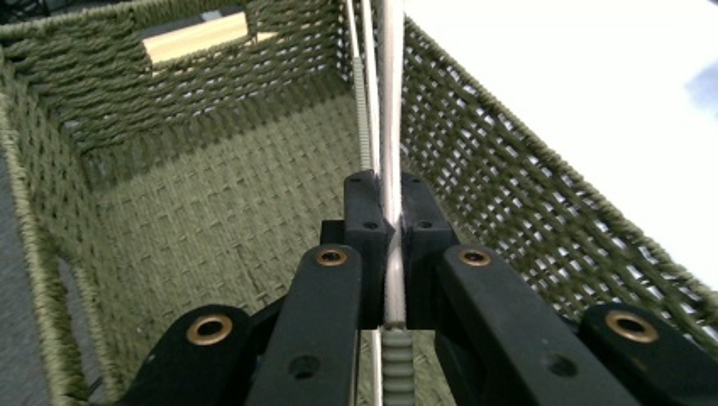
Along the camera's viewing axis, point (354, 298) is 64 mm out.
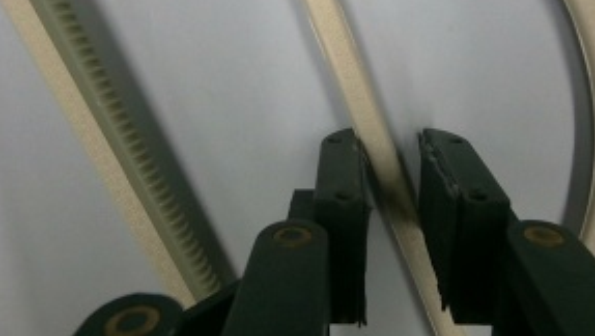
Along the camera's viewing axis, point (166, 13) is 101 mm out.
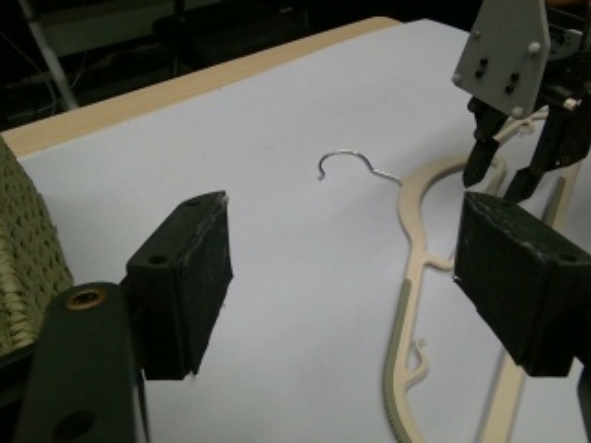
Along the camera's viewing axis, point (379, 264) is 295 mm out.
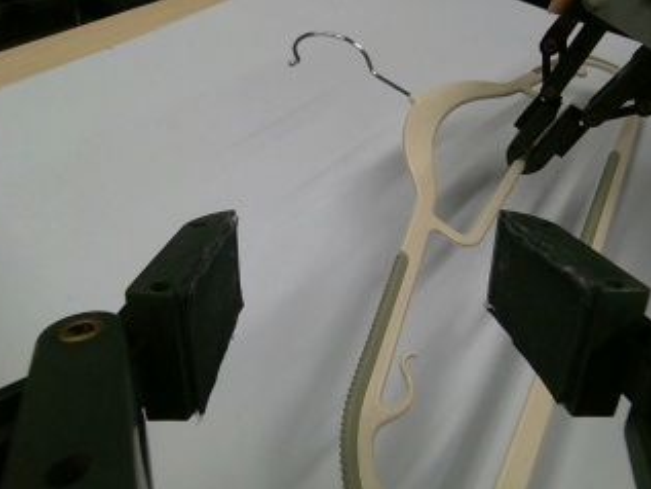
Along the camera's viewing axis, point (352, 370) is 223 mm out.
